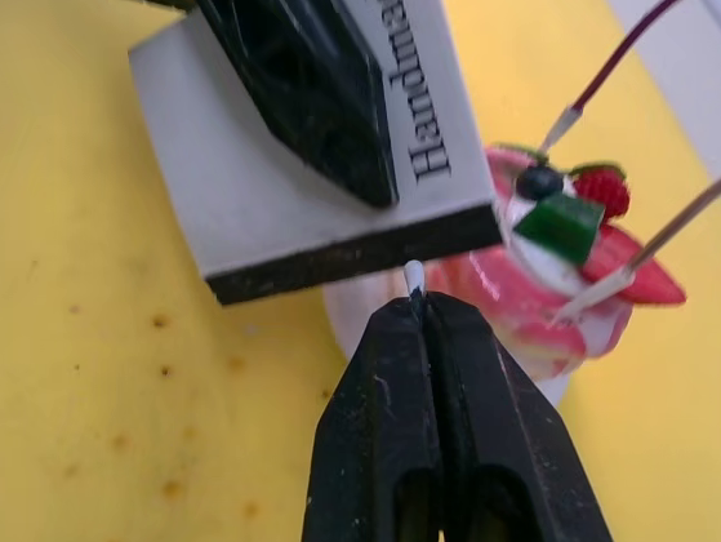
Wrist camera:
lens-to-white matchbox near <261, 196> distance: 12.2cm
the match near <413, 274> vs the spot at pixel <467, 332> nearer: The spot at pixel <467, 332>
true distance the match near <413, 274> to the black striking strip near <350, 254>: 1.6cm
distance camera to the black striking strip near <350, 254>: 11.7cm
the spot at pixel <156, 521> range from camera: 14.8cm
